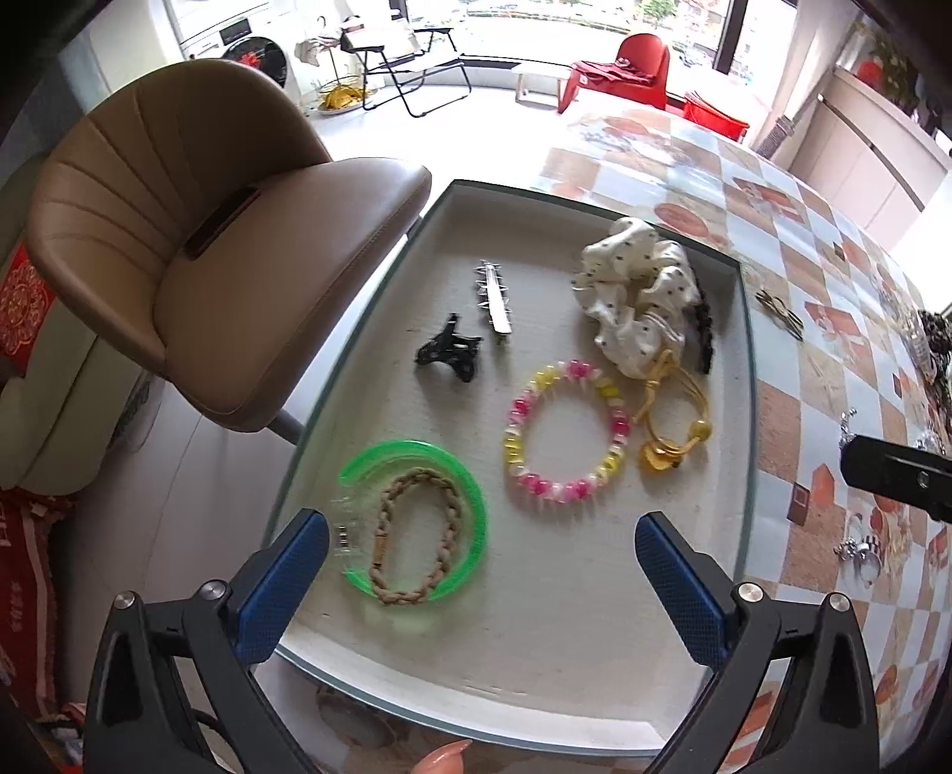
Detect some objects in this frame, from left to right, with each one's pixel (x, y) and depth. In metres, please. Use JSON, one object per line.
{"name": "green plastic ring", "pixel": [372, 458], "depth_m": 0.167}
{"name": "black hair claw clip", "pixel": [460, 352], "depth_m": 0.183}
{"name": "silver hair clip", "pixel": [494, 300], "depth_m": 0.203}
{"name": "pink yellow bead bracelet", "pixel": [523, 405], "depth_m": 0.178}
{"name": "white tray", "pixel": [560, 640], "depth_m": 0.145}
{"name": "yellow hair tie", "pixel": [658, 453], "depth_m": 0.170}
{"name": "silver hair clip", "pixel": [770, 303], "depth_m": 0.218}

